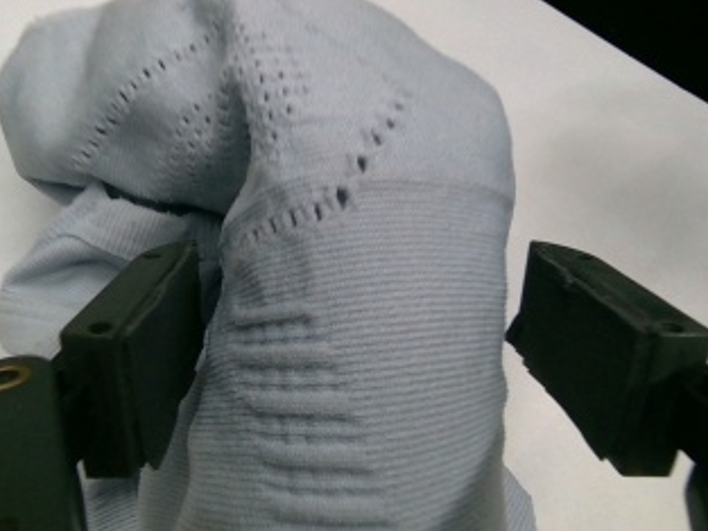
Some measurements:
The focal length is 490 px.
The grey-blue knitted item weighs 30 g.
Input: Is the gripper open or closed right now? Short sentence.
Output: The gripper is open.
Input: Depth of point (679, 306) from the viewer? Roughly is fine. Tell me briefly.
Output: Around 9 inches.
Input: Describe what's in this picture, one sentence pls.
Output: A bunched-up, light grey-blue knitted fabric item lies on a pale surface between two black gripper jaws.
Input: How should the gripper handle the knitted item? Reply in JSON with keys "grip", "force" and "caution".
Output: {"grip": "pinch a thick fold between the jaws", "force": "light to moderate", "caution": "avoid snagging the small holes in the knit"}
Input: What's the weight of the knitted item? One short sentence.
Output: It weighs 30 g.
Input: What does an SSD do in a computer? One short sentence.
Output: An SSD stores data on flash memory, even when the power is off.
